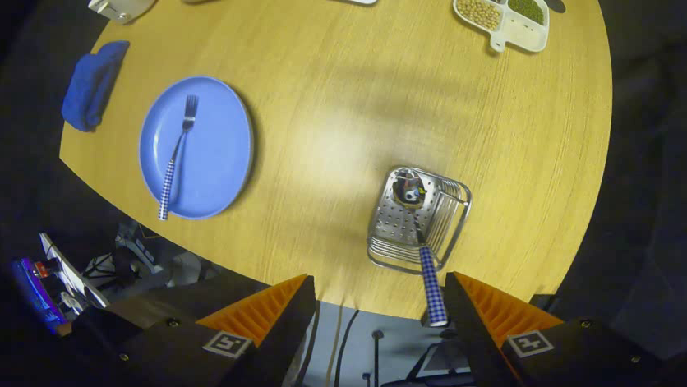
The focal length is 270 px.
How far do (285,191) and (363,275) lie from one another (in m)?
0.160

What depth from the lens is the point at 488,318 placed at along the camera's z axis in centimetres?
9.1

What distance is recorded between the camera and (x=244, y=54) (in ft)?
1.049

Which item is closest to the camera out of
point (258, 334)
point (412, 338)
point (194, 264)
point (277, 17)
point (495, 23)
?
point (258, 334)

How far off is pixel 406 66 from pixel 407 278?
318 mm

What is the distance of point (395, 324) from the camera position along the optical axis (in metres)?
1.048

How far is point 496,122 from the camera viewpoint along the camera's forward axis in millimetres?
294

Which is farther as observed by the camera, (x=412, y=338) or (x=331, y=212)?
(x=412, y=338)

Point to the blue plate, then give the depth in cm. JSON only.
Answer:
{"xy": [196, 146], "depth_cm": 33.5}

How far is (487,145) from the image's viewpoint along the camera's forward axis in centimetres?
30.1

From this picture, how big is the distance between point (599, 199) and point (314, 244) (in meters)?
0.445

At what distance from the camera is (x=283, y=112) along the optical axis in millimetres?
322

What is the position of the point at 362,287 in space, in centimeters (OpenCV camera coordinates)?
(2.2, 14.6, 34.6)

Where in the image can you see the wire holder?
(420, 220)

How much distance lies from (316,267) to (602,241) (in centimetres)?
42.9

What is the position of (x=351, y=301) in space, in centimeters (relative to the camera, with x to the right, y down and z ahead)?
(0.6, 17.5, 35.1)

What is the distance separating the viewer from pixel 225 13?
0.316 m

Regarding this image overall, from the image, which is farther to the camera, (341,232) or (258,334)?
(341,232)

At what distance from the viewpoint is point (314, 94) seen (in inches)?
12.41
